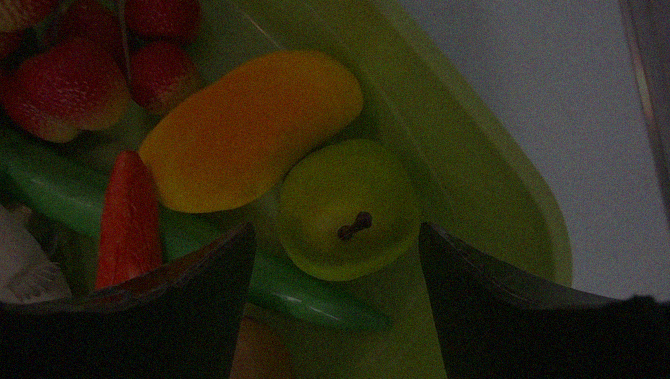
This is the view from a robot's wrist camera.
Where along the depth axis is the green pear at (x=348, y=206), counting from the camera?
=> 14.6 centimetres.
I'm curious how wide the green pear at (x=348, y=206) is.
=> 6.9 centimetres.
